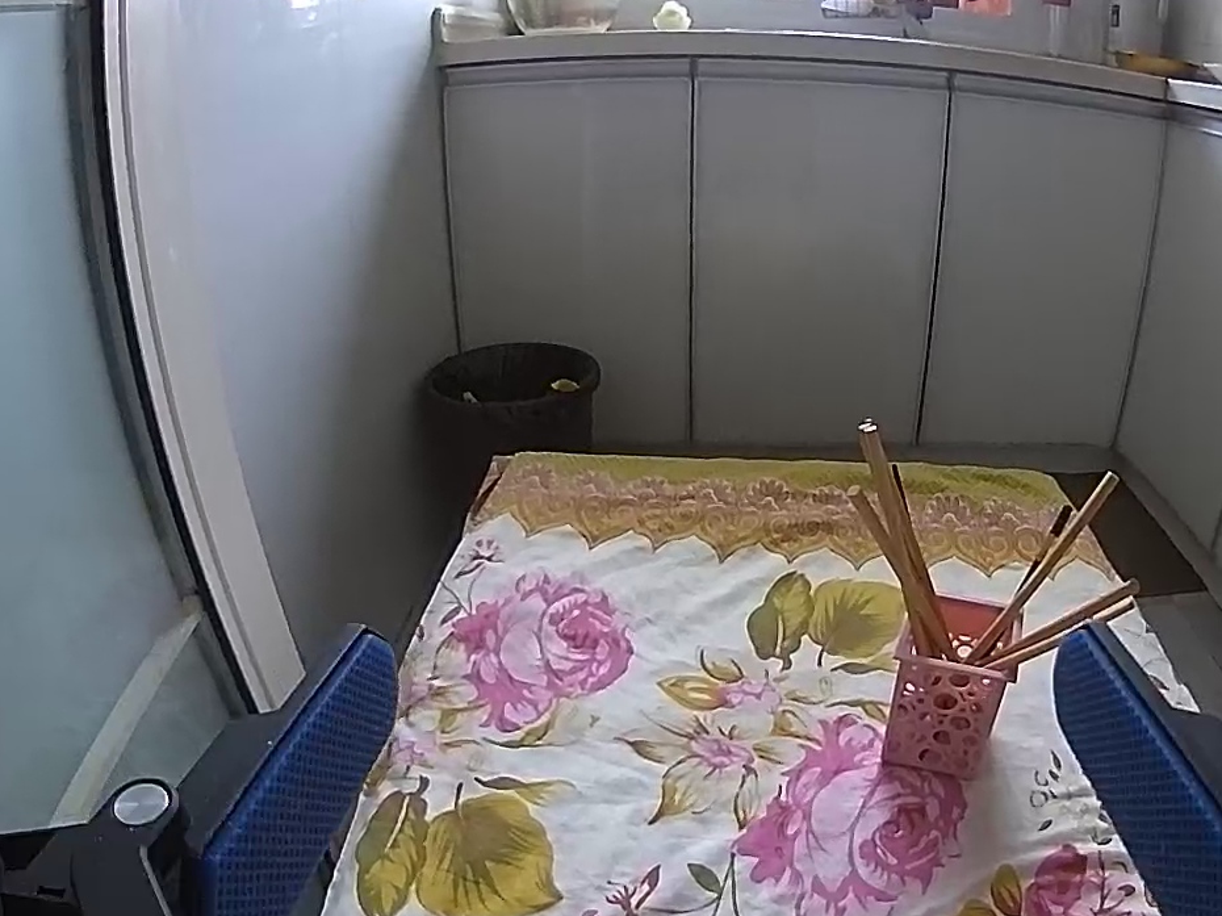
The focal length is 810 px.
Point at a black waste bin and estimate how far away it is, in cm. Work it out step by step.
Pixel: (471, 419)
Endpoints: (436, 439), (600, 377)
Apparent size = sqrt((600 - 436)^2 + (439 - 377)^2) = 175 px
True size ≈ 25.0 cm
Depth = focal length * true size / apparent size = 810 * 25.0 / 175 = 115.7 cm
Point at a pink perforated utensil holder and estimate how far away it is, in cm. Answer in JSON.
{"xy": [945, 703], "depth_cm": 47.5}
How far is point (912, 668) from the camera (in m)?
0.469
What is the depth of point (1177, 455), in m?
1.207
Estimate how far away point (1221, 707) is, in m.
0.909
